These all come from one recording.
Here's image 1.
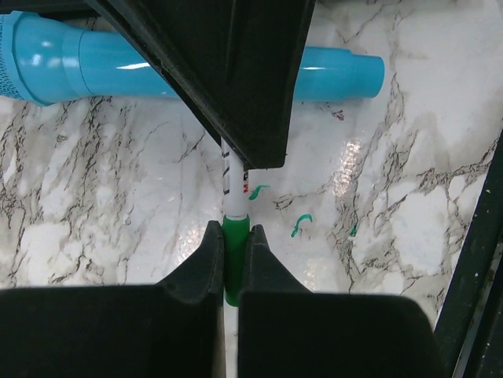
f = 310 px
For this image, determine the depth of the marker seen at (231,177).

about 11.5 cm

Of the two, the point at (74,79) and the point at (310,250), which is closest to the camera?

the point at (74,79)

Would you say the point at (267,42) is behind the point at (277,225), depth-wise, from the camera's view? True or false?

false

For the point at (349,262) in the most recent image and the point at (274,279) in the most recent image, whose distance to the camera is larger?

the point at (349,262) in the most recent image

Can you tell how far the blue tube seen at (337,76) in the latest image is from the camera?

about 17.9 cm

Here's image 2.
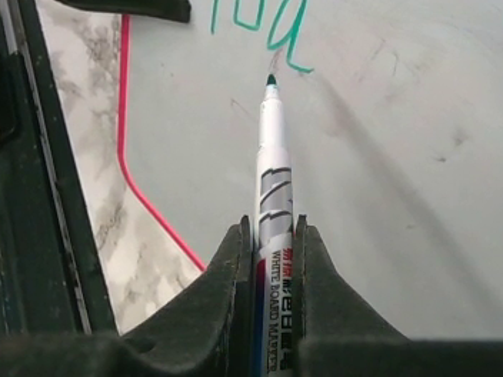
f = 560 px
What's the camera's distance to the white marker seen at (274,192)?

about 14.3 cm

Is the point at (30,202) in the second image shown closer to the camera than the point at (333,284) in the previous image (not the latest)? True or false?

false

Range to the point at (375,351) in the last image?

about 3.6 cm

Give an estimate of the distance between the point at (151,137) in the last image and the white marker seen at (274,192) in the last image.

about 21.3 cm

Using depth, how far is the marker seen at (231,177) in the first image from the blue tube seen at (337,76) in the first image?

about 10.6 cm

